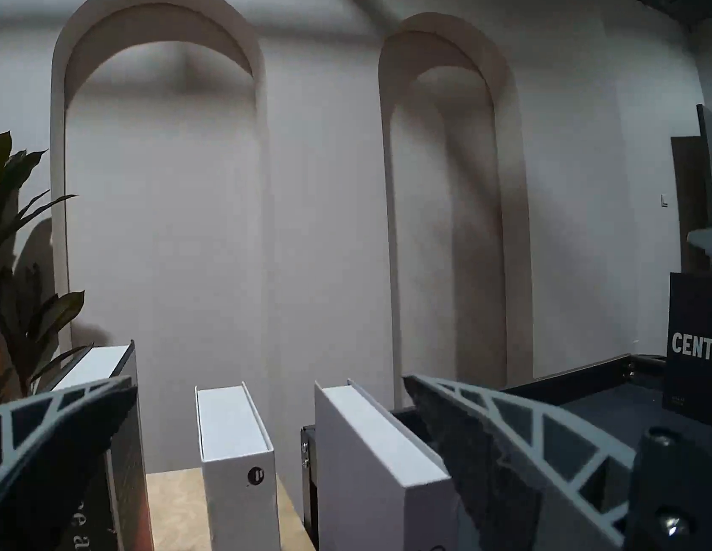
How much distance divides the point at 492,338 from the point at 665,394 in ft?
5.30

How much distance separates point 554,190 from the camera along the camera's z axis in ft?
7.09

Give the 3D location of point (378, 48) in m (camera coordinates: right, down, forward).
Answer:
(0.117, -0.977, 1.733)

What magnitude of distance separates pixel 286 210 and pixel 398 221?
0.64 m

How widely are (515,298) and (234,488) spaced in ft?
7.04

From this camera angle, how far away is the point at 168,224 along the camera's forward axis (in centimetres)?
156.1

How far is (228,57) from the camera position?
5.403 ft

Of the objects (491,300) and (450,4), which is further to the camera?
(491,300)

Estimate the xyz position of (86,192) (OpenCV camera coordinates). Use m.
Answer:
(-1.037, -0.328, 1.423)

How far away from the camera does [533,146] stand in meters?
2.10

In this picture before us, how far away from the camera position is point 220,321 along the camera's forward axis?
165.7 cm

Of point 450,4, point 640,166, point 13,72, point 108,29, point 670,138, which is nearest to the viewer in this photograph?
point 13,72

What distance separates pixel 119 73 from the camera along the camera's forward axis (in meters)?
1.46

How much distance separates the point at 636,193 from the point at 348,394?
3231mm

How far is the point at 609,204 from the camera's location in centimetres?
235.1

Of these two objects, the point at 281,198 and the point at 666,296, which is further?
the point at 666,296

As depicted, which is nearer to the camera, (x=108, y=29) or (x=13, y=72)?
(x=13, y=72)

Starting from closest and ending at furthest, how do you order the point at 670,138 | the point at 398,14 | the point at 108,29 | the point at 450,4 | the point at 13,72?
the point at 13,72 → the point at 108,29 → the point at 398,14 → the point at 450,4 → the point at 670,138

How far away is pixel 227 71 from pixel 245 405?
5.572 ft

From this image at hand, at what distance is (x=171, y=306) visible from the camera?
1.57 meters

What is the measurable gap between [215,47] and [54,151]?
811 mm

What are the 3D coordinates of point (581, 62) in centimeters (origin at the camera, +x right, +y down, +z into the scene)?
(131.1, -119.4, 228.4)

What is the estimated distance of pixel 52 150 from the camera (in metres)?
1.24
